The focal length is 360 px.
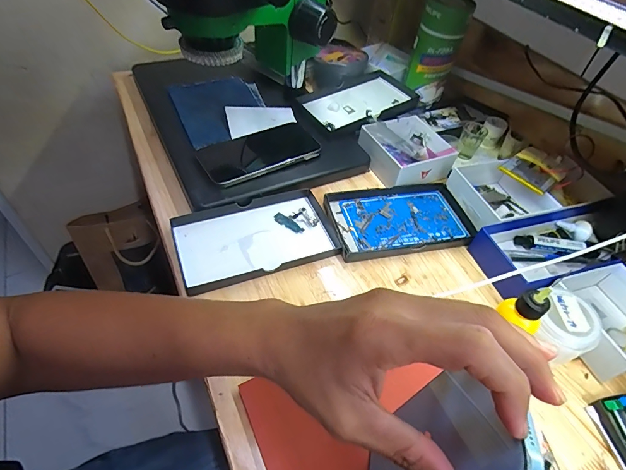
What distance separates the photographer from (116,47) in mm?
743

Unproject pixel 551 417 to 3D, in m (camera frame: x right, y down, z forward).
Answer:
(0.218, 0.166, 0.330)

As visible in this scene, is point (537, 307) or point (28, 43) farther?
point (28, 43)

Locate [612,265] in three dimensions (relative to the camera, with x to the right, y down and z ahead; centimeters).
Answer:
(33.9, 3.5, 41.1)

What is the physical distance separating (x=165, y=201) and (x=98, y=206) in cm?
67.8

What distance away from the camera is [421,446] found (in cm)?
17.2

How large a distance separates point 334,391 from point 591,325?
0.286 metres

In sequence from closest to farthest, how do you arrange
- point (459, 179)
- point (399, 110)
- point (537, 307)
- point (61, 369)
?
point (61, 369)
point (537, 307)
point (459, 179)
point (399, 110)

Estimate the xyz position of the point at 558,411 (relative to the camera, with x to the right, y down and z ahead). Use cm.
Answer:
(22.6, 16.3, 33.4)

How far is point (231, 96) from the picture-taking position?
577 millimetres

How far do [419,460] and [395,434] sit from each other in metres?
0.015

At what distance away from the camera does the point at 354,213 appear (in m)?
0.461

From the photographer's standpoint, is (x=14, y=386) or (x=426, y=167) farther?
(x=426, y=167)

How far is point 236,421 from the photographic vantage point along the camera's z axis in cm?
30.1

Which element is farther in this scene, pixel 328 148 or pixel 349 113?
pixel 349 113

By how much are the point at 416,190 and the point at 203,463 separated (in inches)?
17.21

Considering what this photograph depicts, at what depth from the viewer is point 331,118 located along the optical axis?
565mm

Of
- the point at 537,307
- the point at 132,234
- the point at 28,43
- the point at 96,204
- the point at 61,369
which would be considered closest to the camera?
the point at 61,369

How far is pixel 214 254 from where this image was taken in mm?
408

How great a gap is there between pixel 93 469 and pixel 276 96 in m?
0.565

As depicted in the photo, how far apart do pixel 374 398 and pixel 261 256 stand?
0.814 ft

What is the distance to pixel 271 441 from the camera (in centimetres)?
29.3

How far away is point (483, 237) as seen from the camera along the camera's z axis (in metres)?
0.432
